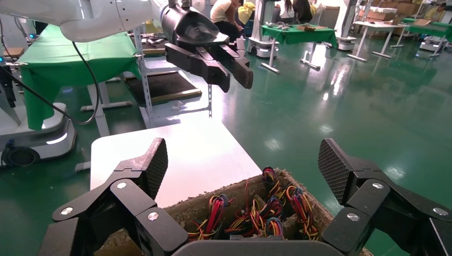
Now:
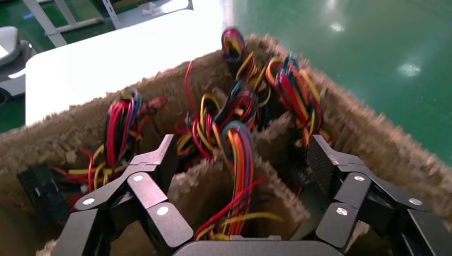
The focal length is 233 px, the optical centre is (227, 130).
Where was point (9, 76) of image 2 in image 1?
[46, 142]
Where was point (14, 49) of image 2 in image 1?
[60, 122]
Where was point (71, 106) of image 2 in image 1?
[189, 197]
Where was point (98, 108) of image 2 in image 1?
[202, 200]
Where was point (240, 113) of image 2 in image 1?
[273, 212]
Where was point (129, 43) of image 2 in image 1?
[171, 139]
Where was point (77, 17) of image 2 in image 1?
[109, 98]
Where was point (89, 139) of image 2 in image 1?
[192, 216]
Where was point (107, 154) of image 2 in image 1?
[207, 225]
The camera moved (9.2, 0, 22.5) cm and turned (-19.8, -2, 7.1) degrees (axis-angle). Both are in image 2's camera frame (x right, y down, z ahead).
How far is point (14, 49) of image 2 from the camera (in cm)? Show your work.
In image 1: (60, 122)
Lens distortion: small
With the camera's turn undone = (60, 122) rotated by (19.8, 2, -7.1) degrees = (58, 60)
Shift in x = 58 - 14 = 44 px
Pixels from centre = 58 - 227 = -169 px
Depth = (focal length × move right - pixels from centre × move ahead) / shift = (233 × 9.2 - (-169) × 22.5) / 44 = (2143.6 - (-3802.5)) / 44 = 5946.1 / 44 = 135.1 cm
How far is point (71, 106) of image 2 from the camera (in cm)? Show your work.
In image 1: (189, 197)
Lens distortion: small
With the camera's turn undone = (189, 197) rotated by (19.8, 2, -7.1) degrees = (202, 118)
Shift in x = 202 - 71 = 131 px
Pixels from centre = 202 - 227 = -25 px
Depth = (focal length × move right - pixels from centre × move ahead) / shift = (233 × 9.2 - (-25) × 22.5) / 131 = (2143.6 - (-562.5)) / 131 = 2706.1 / 131 = 20.7 cm
